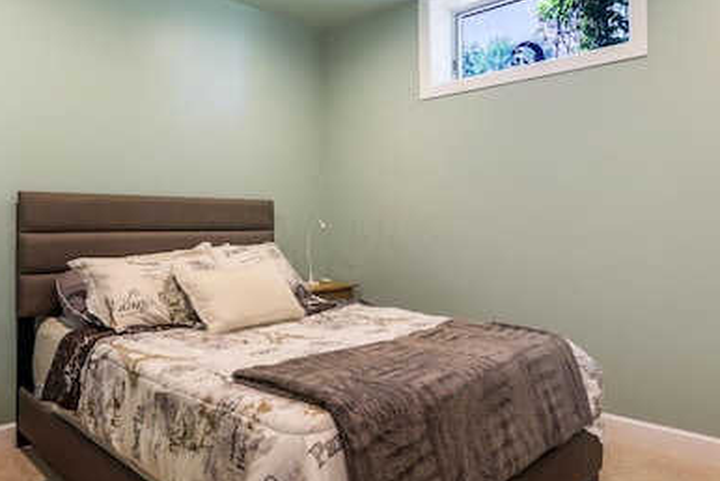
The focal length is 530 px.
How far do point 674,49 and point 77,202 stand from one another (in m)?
3.05

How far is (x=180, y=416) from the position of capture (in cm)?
150

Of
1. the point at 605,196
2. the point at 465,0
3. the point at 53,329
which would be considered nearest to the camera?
the point at 53,329

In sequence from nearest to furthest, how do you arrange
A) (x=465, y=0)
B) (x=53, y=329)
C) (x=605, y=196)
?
(x=53, y=329)
(x=605, y=196)
(x=465, y=0)

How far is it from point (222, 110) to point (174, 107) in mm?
355

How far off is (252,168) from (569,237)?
6.72 feet

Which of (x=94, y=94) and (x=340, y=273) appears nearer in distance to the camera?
(x=94, y=94)

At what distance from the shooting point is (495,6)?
3463mm

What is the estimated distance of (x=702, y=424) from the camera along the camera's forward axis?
2652mm

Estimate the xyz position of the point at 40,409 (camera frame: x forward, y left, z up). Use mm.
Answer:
(2339, 1471, -772)

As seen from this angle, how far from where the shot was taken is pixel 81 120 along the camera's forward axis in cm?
275

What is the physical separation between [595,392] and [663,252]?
92 centimetres

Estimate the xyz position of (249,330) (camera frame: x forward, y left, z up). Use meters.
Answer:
(2.32, 0.50, -0.40)

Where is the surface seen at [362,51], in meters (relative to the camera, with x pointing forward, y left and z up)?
(3.88, -0.01, 1.39)

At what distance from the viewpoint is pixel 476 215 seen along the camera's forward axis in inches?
131

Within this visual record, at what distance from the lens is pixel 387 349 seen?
190cm

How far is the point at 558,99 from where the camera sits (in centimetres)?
300

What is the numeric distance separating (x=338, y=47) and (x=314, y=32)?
0.80 ft

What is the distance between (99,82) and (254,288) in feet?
4.91

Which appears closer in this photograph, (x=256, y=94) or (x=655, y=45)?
(x=655, y=45)

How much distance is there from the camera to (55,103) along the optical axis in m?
2.66

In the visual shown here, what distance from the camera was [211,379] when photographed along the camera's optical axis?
1.56 meters

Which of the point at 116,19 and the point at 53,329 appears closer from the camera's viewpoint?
the point at 53,329
